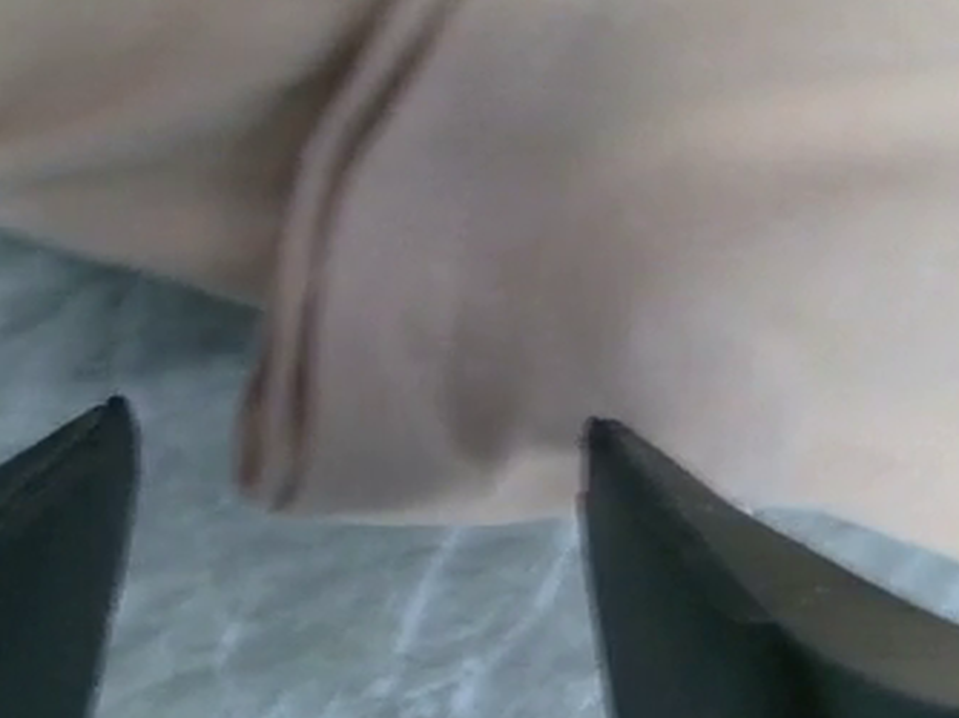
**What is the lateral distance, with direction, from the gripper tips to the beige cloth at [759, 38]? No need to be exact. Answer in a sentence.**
Seen from the wrist camera, the beige cloth at [759, 38] is offset from the fingertips by 6 centimetres to the right.

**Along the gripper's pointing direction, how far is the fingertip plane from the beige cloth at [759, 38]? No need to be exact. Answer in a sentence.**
In the gripper's forward direction, the gap from the tips to the beige cloth at [759, 38] measures 6 centimetres.

